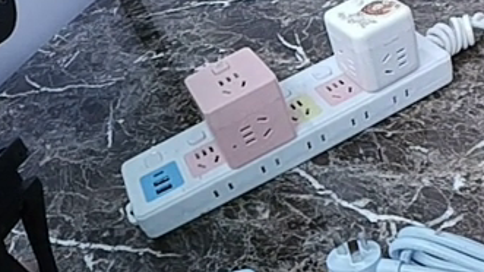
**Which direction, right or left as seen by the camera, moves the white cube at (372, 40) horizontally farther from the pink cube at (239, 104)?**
Right.

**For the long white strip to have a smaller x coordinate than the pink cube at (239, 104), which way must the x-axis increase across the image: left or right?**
Left.

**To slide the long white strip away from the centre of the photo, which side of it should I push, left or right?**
Left.

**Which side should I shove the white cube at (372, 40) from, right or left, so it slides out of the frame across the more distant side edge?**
Right.

